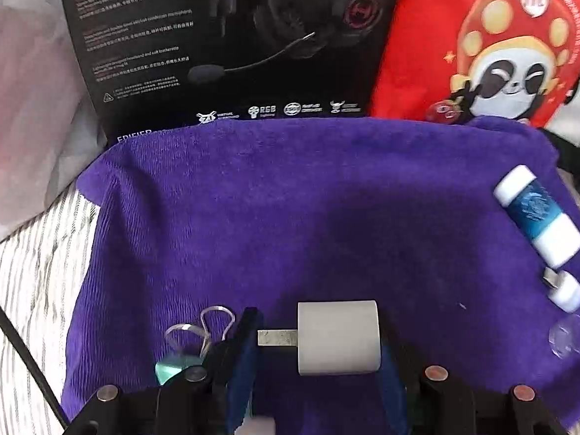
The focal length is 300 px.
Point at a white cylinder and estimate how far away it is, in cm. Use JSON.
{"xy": [337, 333], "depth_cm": 9.9}
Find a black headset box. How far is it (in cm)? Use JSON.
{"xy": [211, 7], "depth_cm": 12.8}
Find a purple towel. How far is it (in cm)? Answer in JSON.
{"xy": [274, 215], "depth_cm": 17.7}
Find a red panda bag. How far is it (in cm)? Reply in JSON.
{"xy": [516, 49], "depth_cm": 16.7}
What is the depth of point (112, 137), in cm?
17.9
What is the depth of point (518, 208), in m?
0.183
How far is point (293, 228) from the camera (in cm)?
17.4
